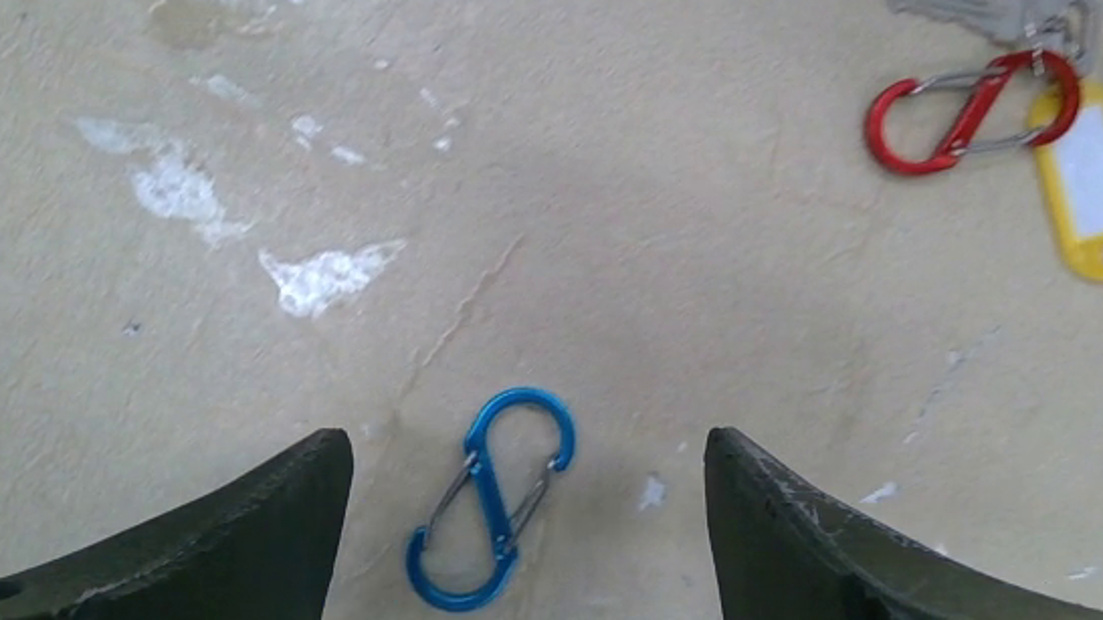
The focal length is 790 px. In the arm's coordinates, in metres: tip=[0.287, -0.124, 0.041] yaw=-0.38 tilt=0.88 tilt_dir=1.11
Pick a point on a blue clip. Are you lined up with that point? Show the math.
Blue clip: pixel (508, 526)
Going straight down, the gripper lands at: (519, 433)
Error right in the picture: about -0.003 m
Error up in the picture: about -0.020 m
Picture right, in the arm's axes = (cos(yaw), sin(yaw)) = (cos(-0.38), sin(-0.38)) = (0.929, -0.371)
Picture up, in the arm's axes = (-sin(yaw), cos(yaw)) = (0.371, 0.929)
Move = error right * picture right + error up * picture up = -0.003 * (0.929, -0.371) + (-0.020) * (0.371, 0.929) = (-0.010, -0.017) m
Target = tip + move = (0.287, -0.124) + (-0.010, -0.017) = (0.277, -0.141) m
Distance to move = sqrt((-0.010)^2 + (-0.017)^2) = 0.01972 m
Lined up (within 0.02 m)? 0.01972 < 0.02, so yes
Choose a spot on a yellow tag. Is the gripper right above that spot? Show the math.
Yellow tag: pixel (1091, 172)
Going straight down, the gripper lands at: (519, 433)
Error right in the picture: about 0.134 m
Error up in the picture: about 0.060 m
Picture right, in the arm's axes = (cos(yaw), sin(yaw)) = (cos(-0.38), sin(-0.38)) = (0.929, -0.371)
Picture up, in the arm's axes = (-sin(yaw), cos(yaw)) = (0.371, 0.929)
Move = error right * picture right + error up * picture up = 0.134 * (0.929, -0.371) + 0.060 * (0.371, 0.929) = (0.147, 0.006) m
Target = tip + move = (0.287, -0.124) + (0.147, 0.006) = (0.434, -0.118) m
Distance to move = sqrt(0.147^2 + 0.006^2) = 0.147 m
Lined up (within 0.02 m)? 0.147 >= 0.02, so no
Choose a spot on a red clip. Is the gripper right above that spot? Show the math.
Red clip: pixel (988, 81)
Going straight down, the gripper lands at: (519, 433)
Error right in the picture: about 0.108 m
Error up in the picture: about 0.081 m
Picture right, in the arm's axes = (cos(yaw), sin(yaw)) = (cos(-0.38), sin(-0.38)) = (0.929, -0.371)
Picture up, in the arm's axes = (-sin(yaw), cos(yaw)) = (0.371, 0.929)
Move = error right * picture right + error up * picture up = 0.108 * (0.929, -0.371) + 0.081 * (0.371, 0.929) = (0.130, 0.035) m
Target = tip + move = (0.287, -0.124) + (0.130, 0.035) = (0.417, -0.089) m
Distance to move = sqrt(0.130^2 + 0.035^2) = 0.135 m
Lined up (within 0.02 m)? 0.135 >= 0.02, so no
